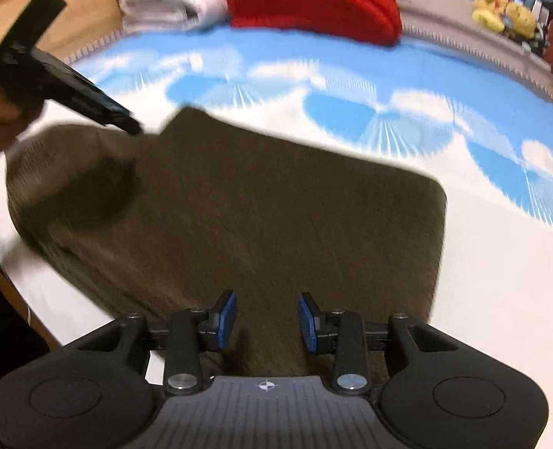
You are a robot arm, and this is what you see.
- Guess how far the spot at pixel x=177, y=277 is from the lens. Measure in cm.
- Approximately 22.6 centimetres.
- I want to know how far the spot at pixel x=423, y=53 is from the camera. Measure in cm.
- Depth: 72.1 centimetres.
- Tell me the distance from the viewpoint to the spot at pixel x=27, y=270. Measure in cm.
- Approximately 25.0 centimetres.
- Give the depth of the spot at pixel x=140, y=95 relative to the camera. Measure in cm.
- Around 51.5 centimetres.
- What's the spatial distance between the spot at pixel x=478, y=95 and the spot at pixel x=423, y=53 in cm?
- The distance is about 28.7 centimetres.
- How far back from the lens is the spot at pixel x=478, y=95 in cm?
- The spot at pixel x=478, y=95 sits about 54.4 centimetres away.
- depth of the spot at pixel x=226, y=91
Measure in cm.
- That's 49.4 centimetres.
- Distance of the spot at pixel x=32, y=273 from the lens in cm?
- The camera is 24.7 centimetres from the spot at pixel x=32, y=273.
